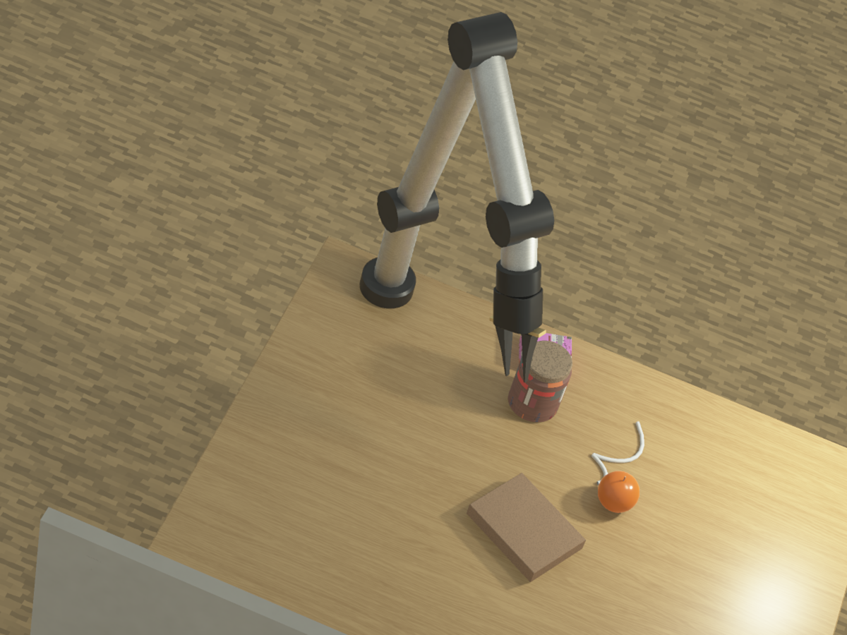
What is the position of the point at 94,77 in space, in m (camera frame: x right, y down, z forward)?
(-0.696, -0.507, 4.481)

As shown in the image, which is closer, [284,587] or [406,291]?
[284,587]

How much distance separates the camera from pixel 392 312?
338.0 cm

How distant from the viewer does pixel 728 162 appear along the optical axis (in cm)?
468.0

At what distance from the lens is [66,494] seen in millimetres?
3796

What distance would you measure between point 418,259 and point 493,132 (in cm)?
140.2

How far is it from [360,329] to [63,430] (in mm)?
800

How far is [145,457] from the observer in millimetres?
3879

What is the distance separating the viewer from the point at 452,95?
2994 millimetres

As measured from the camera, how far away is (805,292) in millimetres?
4467

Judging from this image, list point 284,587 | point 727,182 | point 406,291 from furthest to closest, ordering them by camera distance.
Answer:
1. point 727,182
2. point 406,291
3. point 284,587

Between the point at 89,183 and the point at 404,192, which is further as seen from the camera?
the point at 89,183

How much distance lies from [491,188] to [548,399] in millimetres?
1314

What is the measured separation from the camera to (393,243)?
129.58 inches

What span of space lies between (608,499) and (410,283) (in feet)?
1.604

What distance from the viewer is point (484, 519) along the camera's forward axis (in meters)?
3.122

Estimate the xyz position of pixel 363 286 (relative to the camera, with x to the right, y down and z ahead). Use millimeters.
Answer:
(-96, -49, 3378)

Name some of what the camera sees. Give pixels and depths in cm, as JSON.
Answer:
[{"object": "jar", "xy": [541, 383], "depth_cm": 321.6}]
